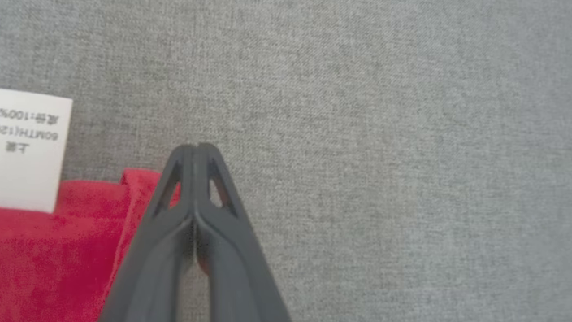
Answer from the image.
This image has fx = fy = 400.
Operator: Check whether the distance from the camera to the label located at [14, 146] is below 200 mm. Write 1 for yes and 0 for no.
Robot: 1
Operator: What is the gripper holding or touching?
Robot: It seems to be at the edge of the red fabric, though it's unclear whether it has gripped it.
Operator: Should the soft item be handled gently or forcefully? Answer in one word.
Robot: Gently
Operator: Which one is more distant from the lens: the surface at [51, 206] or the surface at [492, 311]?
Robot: The surface at [492, 311].
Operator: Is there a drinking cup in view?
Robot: No, there's no cup.
